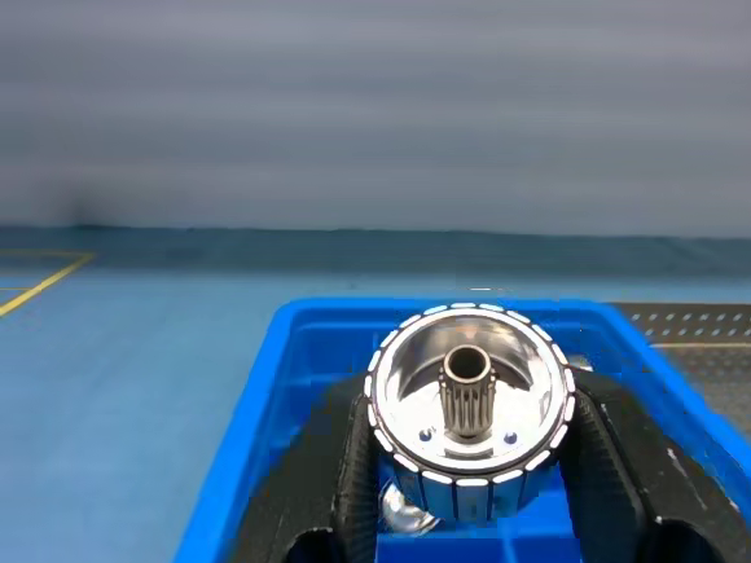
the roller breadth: 33 mm
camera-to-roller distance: 77 mm
